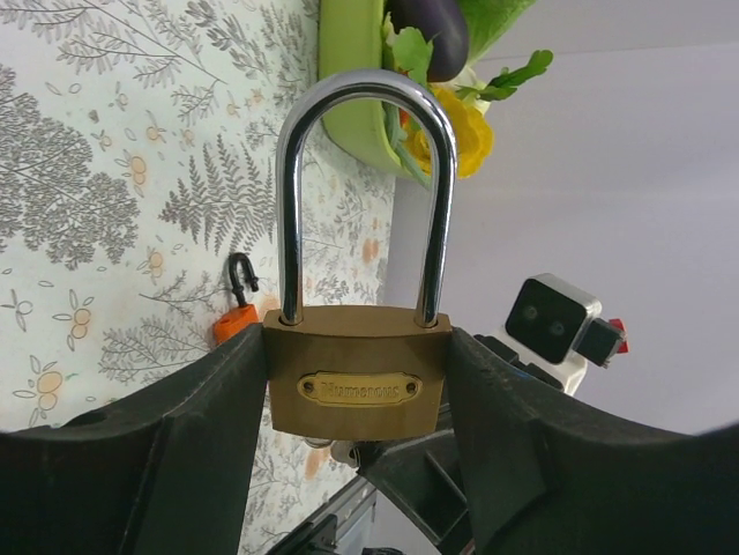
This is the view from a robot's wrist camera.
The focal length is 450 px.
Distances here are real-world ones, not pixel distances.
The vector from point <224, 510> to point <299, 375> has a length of 0.046 metres.
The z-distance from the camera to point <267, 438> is 0.442 metres.
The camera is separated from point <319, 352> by 0.136 metres.
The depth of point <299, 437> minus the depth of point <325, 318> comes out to 0.371 metres.
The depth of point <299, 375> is 0.141 metres.
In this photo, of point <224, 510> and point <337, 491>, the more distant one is point <337, 491>.
